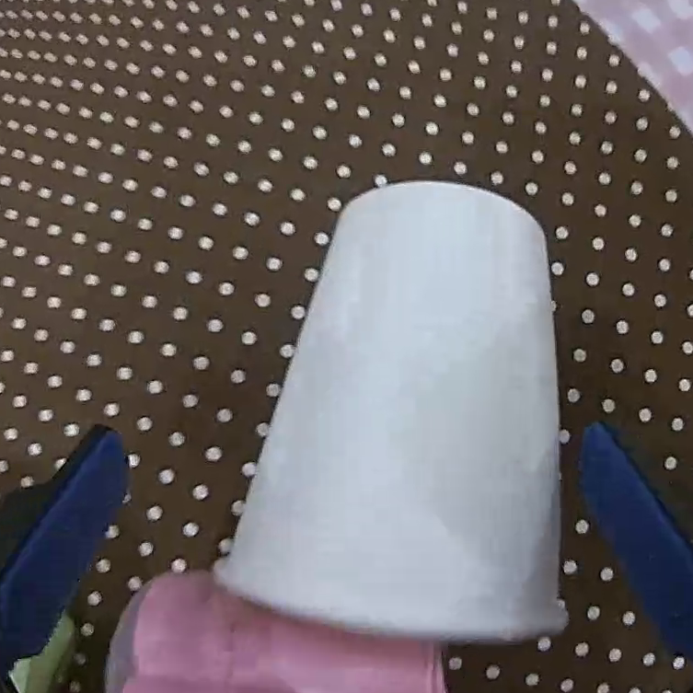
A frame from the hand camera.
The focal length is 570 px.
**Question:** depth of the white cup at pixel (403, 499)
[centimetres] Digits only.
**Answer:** 8.8

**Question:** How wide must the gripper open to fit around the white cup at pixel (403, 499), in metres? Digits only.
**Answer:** 0.056

